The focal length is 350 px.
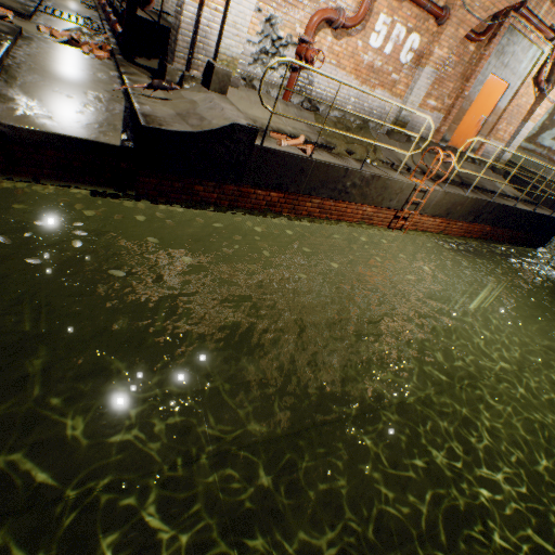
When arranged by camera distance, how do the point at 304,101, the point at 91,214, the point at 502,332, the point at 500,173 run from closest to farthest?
the point at 91,214, the point at 304,101, the point at 500,173, the point at 502,332

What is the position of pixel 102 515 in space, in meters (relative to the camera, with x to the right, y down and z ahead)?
(-2.64, 3.58, 5.54)

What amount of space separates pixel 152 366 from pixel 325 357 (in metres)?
4.38

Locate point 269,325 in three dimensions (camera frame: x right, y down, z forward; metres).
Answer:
(-0.19, 1.17, 8.69)

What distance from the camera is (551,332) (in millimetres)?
15822

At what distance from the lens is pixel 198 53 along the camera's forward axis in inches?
243

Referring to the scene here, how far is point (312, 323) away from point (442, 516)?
4.88 m

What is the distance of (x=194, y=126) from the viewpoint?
504 cm

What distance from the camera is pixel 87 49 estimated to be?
717 centimetres

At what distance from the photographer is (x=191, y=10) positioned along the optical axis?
5812 mm

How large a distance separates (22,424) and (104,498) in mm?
1769

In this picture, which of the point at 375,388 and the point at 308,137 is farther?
the point at 375,388

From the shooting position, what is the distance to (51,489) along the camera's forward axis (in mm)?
5461

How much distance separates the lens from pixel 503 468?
9.30 meters

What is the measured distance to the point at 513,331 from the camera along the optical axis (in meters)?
14.6

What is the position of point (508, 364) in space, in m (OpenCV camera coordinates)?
(8.56, 3.19, 12.91)

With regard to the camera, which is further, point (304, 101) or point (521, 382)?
point (521, 382)

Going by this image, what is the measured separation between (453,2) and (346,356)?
877cm

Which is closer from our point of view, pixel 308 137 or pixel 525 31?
pixel 308 137

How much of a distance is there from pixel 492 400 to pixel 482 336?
2826 mm

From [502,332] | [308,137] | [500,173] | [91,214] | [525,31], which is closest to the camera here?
[91,214]

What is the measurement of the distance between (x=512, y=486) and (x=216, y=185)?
10192 mm

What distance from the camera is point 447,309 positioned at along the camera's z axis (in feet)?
42.0
